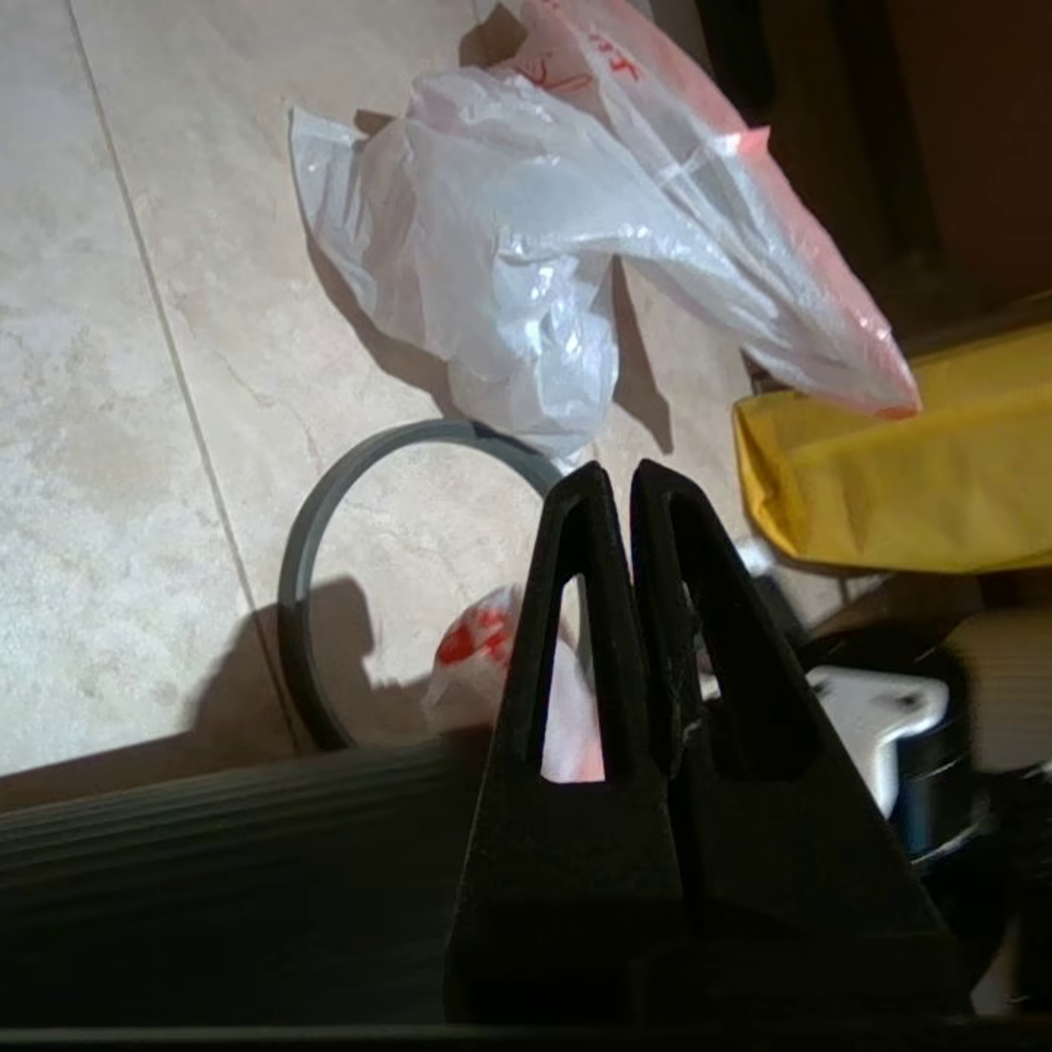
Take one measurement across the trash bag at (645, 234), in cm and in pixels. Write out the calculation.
Actual size ~ 23.3 cm
Edges: (447, 360), (769, 156)
Apparent size = sqrt((769 - 447)**2 + (360 - 156)**2) = 381 px
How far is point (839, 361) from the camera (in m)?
0.591
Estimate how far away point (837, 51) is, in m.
1.025
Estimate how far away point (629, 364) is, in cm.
76.2
